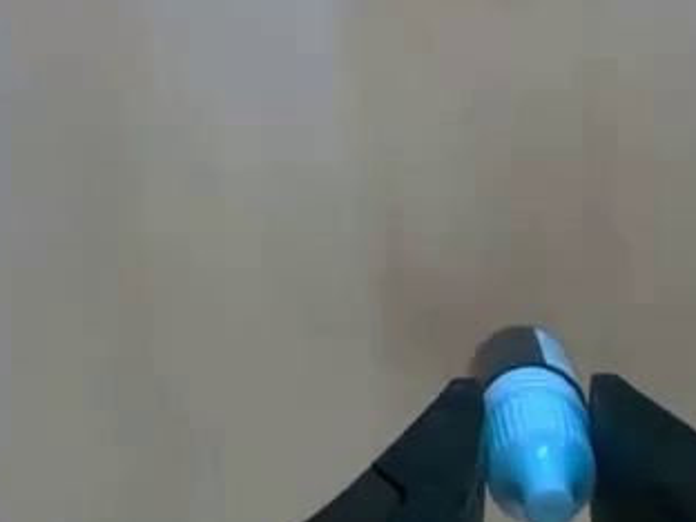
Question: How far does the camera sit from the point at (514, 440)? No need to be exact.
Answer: About 3 inches.

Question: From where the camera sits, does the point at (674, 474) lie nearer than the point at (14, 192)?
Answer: Yes.

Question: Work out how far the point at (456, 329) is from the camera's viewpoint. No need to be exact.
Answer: About 5 inches.

